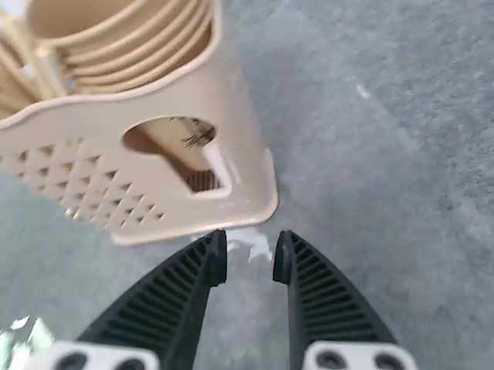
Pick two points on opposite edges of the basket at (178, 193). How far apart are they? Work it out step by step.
Physical size ≈ 13.9 cm
Edges: (22, 181), (250, 107)
Size in the image = √((250 - 22)² + (181 - 107)²) = 240 px
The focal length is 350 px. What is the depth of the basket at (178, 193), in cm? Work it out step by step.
Distance from the camera = focal length × physical size / size in the image = 350 × 13.9 / 240 = 20.3 cm
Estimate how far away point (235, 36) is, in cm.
40.2
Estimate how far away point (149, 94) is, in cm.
14.7
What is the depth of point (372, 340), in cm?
8.2
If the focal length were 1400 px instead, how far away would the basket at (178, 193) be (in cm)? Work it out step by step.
Distance from the camera = focal length × physical size / size in the image = 1400 × 13.9 / 240 = 81.1 cm
